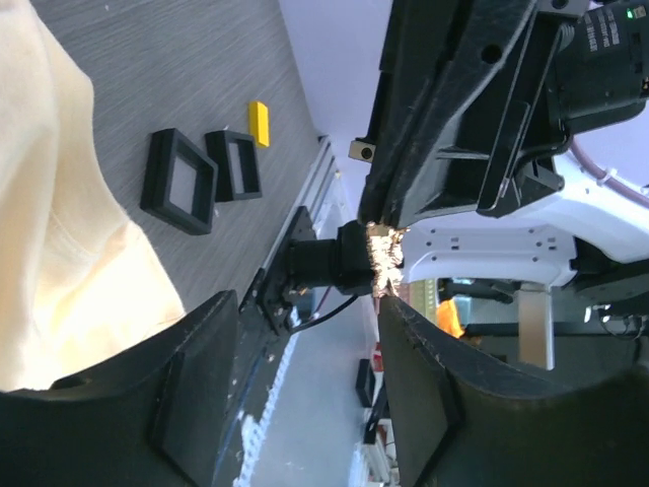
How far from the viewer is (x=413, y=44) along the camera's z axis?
6.61 inches

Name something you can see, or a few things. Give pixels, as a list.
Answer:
- brooch (382,251)

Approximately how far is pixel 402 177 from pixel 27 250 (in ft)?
0.47

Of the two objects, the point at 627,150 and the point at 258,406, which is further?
the point at 627,150

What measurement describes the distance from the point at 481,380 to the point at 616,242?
42.3 cm

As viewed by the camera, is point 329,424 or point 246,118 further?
point 329,424

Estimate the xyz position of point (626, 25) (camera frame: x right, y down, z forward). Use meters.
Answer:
(0.152, -0.110, 0.223)

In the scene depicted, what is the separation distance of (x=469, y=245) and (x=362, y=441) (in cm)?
53.3

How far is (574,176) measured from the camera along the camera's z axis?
34.5 cm

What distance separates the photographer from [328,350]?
0.71 meters

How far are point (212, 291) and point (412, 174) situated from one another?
0.31m

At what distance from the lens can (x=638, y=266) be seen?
43.5 cm

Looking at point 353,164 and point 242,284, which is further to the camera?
point 353,164

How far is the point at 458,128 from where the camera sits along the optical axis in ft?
0.62

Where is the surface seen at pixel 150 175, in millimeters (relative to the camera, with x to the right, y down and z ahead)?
(-137, -54, 341)

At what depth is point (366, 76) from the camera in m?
0.70

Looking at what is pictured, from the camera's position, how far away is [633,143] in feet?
2.27

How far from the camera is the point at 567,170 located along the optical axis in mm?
342
